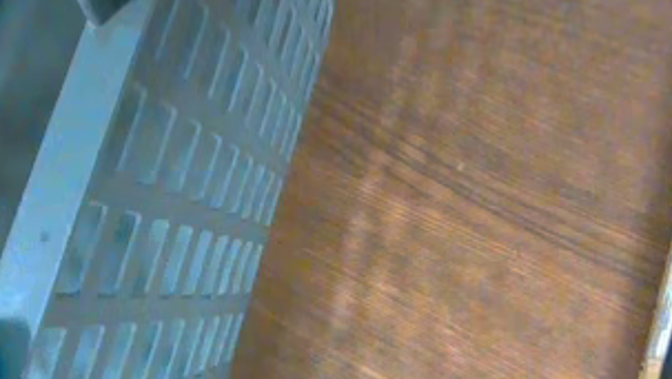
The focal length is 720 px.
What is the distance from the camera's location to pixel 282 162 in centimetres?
39.0

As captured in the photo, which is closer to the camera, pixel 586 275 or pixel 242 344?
pixel 586 275

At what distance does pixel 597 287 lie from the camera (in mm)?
393

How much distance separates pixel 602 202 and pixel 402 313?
125 mm

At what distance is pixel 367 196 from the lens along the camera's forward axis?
1.412 feet

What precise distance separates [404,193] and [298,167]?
6.8 centimetres

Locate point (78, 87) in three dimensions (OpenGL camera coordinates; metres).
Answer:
(-0.058, 0.023, -0.159)

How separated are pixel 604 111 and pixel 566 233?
2.85 inches

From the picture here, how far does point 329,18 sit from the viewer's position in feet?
1.44

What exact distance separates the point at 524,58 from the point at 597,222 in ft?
0.34

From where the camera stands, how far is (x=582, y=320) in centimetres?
39.2

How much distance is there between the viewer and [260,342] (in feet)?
1.41

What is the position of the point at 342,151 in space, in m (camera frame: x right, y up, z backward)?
(0.004, 0.024, -0.438)

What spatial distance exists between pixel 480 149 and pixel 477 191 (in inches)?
0.97

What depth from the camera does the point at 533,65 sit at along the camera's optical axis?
0.42 metres

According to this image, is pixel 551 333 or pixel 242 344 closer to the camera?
pixel 551 333

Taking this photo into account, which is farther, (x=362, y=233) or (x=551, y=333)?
(x=362, y=233)

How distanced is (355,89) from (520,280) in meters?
0.15

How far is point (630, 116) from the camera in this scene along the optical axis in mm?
403

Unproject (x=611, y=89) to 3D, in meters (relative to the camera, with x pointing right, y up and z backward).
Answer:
(0.155, 0.057, -0.408)

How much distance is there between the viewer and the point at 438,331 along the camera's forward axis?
0.41m
